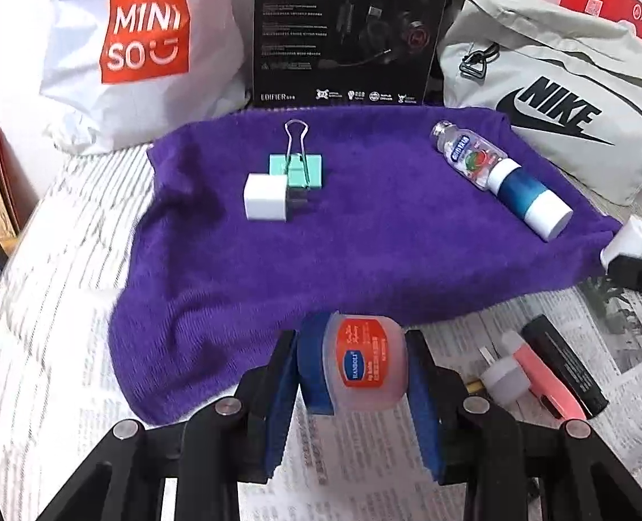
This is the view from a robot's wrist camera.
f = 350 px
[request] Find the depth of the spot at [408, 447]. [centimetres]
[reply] 15.1
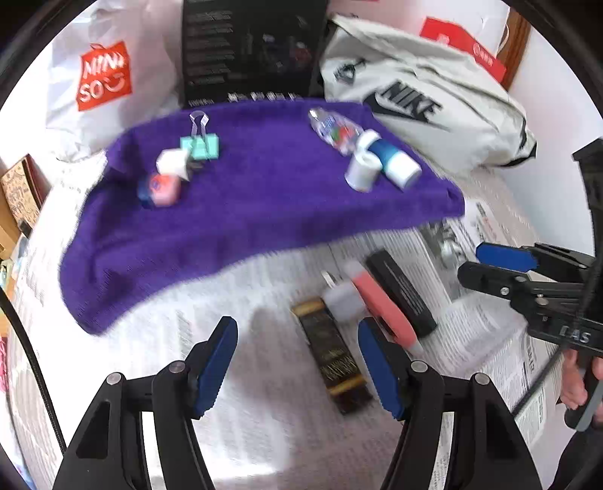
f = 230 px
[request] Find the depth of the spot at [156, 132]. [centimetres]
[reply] 21.1
